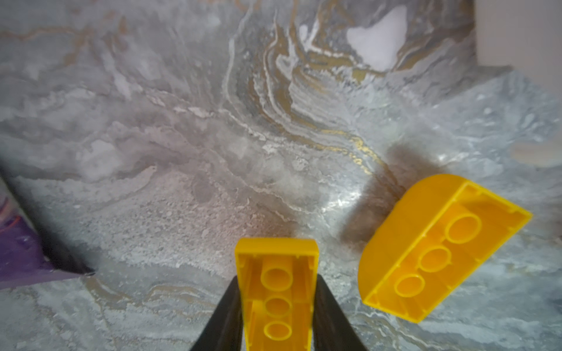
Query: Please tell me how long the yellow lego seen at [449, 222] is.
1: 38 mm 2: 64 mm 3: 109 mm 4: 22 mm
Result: 2
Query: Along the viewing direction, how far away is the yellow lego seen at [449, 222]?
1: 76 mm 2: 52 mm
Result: 1
